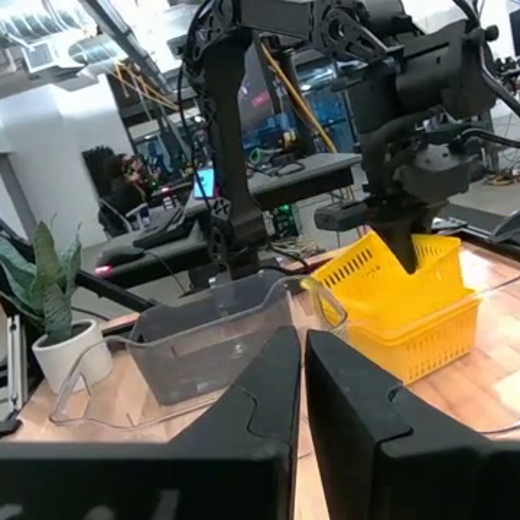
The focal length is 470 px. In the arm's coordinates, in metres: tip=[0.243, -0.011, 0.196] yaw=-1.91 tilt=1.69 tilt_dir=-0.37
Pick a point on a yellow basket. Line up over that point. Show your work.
Yellow basket: pixel (426, 348)
Spot straight below the gripper: below the image
Offset right in the image ≈ 0.099 m
Offset up in the image ≈ 0.304 m
Image right, in the arm's axes = (cos(yaw), sin(yaw)) = (cos(-1.91), sin(-1.91)) = (-0.333, -0.943)
Image up, in the arm's axes = (-sin(yaw), cos(yaw)) = (0.943, -0.333)
Move = offset right × image right + offset up × image up = 0.099 × (-0.333, -0.943) + 0.304 × (0.943, -0.333) = (0.254, -0.195) m
New position = tip + move = (0.243, -0.011) + (0.254, -0.195) = (0.497, -0.206) m
Distance to move = √(0.254² + (-0.195)²) = 0.320 m
Lined up before moving (within 0.02 m)? 0.320 ≥ 0.02, so no
